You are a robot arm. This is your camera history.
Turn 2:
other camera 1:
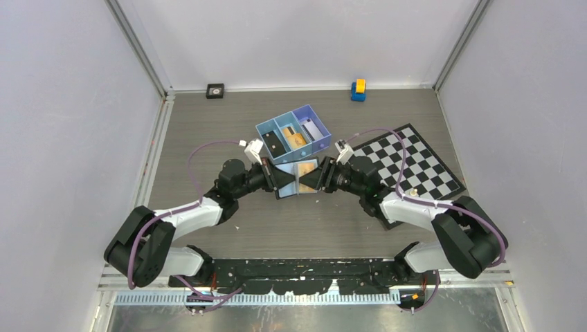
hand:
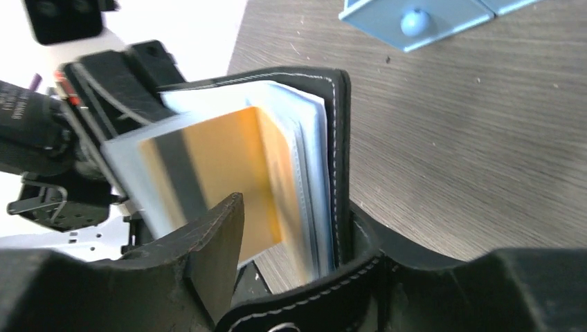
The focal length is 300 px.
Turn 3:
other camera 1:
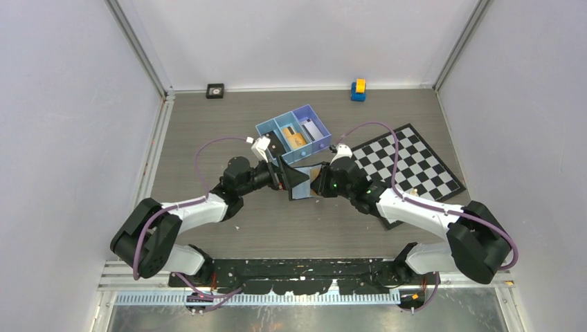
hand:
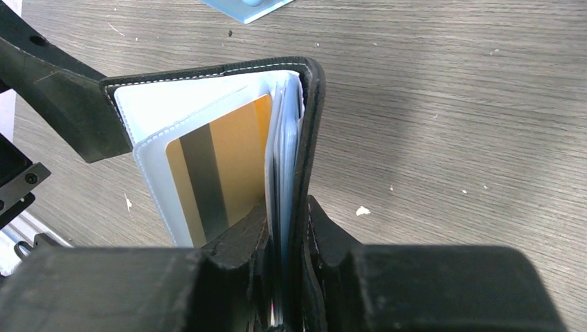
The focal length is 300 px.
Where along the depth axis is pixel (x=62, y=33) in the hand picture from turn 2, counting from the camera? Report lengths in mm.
Approximately 175mm.

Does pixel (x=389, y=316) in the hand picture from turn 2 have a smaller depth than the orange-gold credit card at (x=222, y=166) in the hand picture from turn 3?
Yes.

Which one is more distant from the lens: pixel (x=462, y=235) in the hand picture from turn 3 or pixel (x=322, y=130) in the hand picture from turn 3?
Pixel (x=322, y=130) in the hand picture from turn 3.

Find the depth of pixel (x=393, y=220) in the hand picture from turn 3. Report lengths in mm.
Approximately 209mm.

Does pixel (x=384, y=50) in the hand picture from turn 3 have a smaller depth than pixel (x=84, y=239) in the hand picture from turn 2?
Yes.

